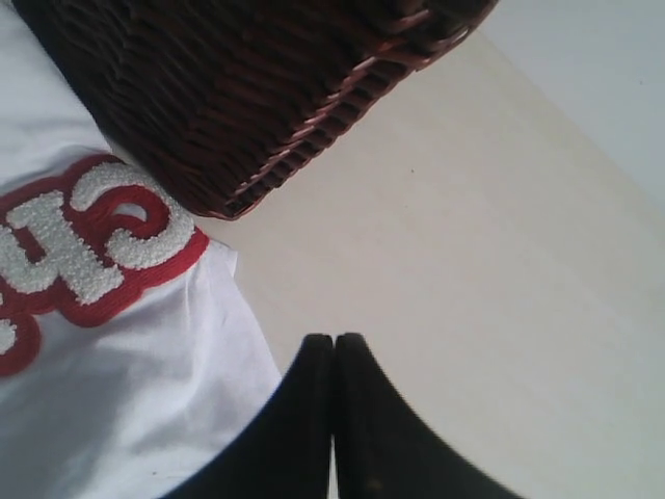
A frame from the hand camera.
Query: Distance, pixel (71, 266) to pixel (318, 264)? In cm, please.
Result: 15.5 cm
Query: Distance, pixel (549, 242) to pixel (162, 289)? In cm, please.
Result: 35.6 cm
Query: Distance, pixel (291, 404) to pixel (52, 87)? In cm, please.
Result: 27.9 cm
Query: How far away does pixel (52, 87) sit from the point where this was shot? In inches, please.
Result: 11.5 in
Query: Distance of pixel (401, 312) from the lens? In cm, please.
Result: 38.5 cm
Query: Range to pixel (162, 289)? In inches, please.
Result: 12.1 in
